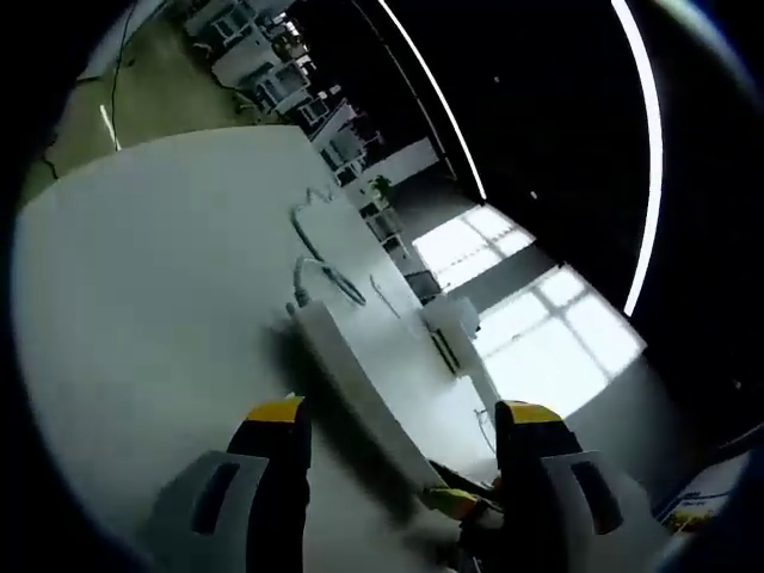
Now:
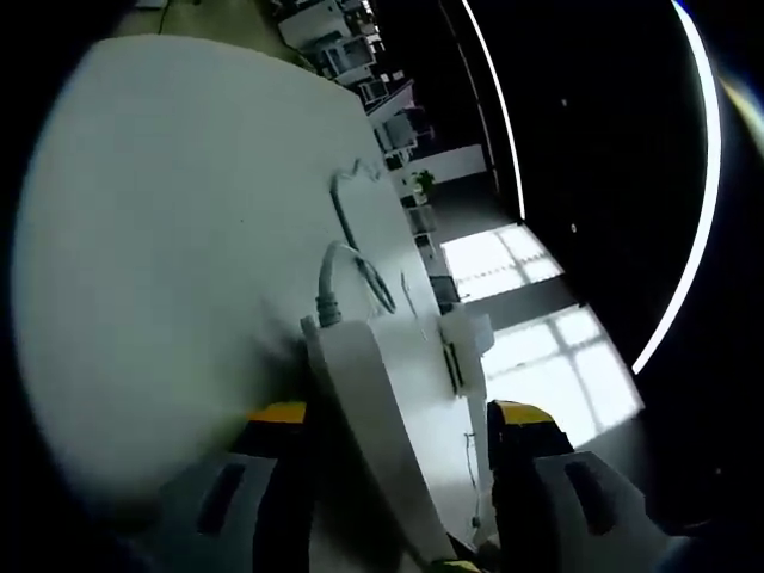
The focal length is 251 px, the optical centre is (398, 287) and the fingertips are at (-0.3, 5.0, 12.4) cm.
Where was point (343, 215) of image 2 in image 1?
[305, 237]
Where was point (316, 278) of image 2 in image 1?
[291, 282]
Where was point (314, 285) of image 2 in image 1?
[290, 286]
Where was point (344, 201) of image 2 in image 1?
[304, 225]
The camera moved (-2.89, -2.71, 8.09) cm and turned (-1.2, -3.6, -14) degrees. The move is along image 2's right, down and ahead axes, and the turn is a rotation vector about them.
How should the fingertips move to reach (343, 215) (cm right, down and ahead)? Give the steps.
Match in image 1: (305, 237)
Lens distortion: small
Without the rotation = (305, 237) rotated by (1.2, 3.6, 14) degrees = (337, 214)
Disparity in x = 337 - 343 = -6 px, too small to triangulate
Estimated depth ~ 26.9 cm
Right of the camera ~ -6.3 cm
Down from the camera ~ -8.1 cm
From the fingertips = (right, down, depth) - fingertips = (-6.3, -8.1, 26.9) - (-0.3, 5.0, 12.4) = (-6.0, -13.1, 14.5) cm
Between the fingers? no
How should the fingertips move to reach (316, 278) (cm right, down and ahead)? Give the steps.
Match in image 1: (291, 282)
Lens distortion: too large to triangulate
Estimated depth ~ 18.4 cm
Right of the camera ~ -6.2 cm
Down from the camera ~ -0.7 cm
From the fingertips = (right, down, depth) - fingertips = (-6.2, -0.7, 18.4) - (-0.3, 5.0, 12.4) = (-5.9, -5.7, 6.0) cm
Between the fingers? no
